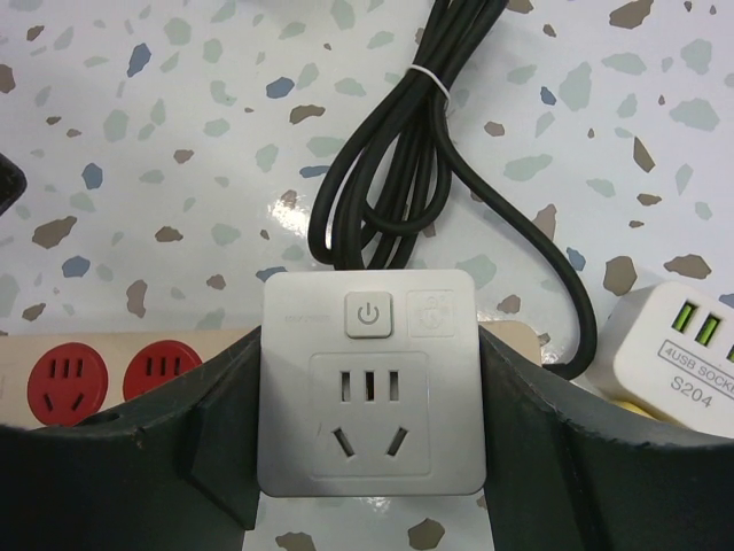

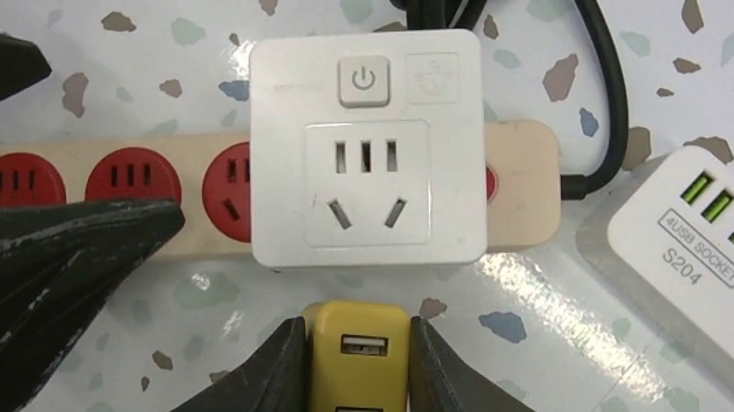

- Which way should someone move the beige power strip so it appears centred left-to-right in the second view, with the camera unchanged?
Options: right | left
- left
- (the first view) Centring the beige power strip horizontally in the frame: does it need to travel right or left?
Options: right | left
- right
